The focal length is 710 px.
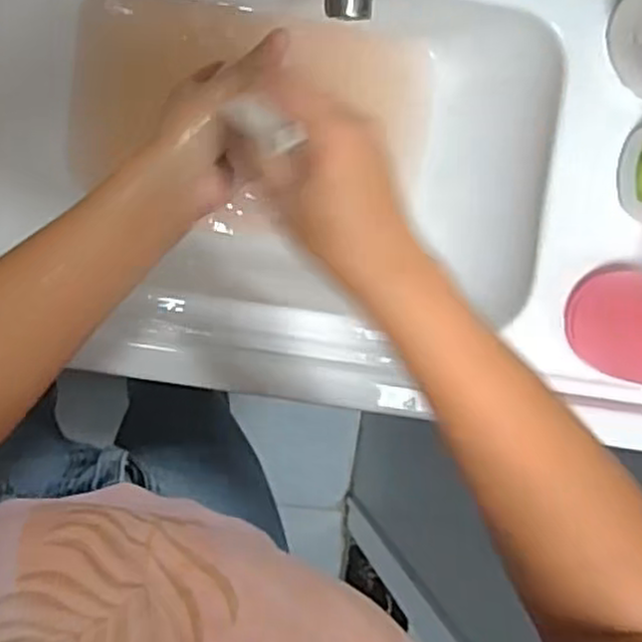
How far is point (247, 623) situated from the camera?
265mm

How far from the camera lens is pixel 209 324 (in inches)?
22.00

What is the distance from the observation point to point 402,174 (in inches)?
28.13

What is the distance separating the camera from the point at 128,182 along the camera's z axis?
35.0 cm

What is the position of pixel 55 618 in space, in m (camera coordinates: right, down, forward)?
(-0.084, 0.090, 0.226)

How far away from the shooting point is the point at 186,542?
0.283 meters

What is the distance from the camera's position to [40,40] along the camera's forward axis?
1.731 ft

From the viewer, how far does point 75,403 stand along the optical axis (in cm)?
102.8

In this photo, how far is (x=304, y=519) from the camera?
140.5cm

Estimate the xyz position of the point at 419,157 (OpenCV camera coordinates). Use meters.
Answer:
(0.089, -0.162, 0.701)

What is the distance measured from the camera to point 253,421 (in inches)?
57.87

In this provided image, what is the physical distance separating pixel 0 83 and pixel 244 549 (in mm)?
416

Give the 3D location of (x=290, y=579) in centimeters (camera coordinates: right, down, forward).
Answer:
(-1.5, 9.3, 28.9)
